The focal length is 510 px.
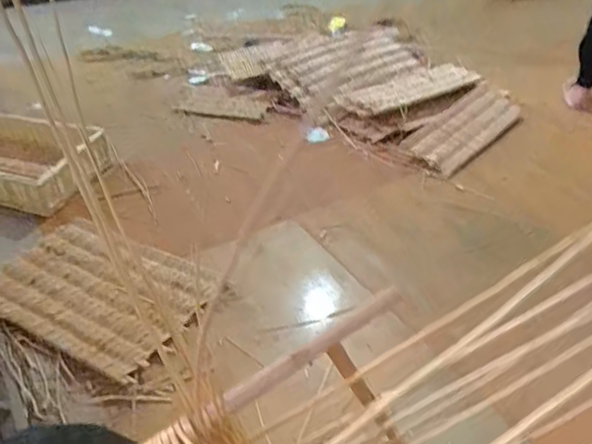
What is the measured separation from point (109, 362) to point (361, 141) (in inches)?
39.23

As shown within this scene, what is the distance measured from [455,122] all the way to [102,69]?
1.241m

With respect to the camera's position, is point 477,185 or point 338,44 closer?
point 477,185

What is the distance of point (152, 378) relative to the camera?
3.098 feet

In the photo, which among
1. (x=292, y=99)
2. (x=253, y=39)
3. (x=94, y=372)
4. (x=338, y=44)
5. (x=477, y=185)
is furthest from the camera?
(x=253, y=39)

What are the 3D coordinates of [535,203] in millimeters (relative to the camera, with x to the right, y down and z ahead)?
(625, -47, 1331)

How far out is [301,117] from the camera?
1725mm

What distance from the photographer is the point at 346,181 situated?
151.8 cm

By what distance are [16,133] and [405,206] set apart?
1110 millimetres

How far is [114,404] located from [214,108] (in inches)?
43.48

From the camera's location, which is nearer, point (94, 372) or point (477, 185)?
point (94, 372)

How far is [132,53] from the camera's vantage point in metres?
1.677

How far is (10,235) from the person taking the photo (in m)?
1.329

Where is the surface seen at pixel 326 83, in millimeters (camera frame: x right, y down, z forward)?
(106, -481, 1765)

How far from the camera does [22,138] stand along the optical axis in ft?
4.810

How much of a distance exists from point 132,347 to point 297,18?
1.881 metres

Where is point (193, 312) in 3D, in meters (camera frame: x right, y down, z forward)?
(-0.214, 0.189, 1.059)

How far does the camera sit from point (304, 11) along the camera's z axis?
7.884 ft

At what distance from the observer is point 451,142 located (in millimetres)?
1562

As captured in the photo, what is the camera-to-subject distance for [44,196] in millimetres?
1258

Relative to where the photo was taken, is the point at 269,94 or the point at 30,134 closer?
the point at 30,134

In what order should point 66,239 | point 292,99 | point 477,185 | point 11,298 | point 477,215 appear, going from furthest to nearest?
point 292,99 > point 477,185 > point 477,215 > point 66,239 > point 11,298

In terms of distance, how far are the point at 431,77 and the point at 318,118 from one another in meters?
0.456
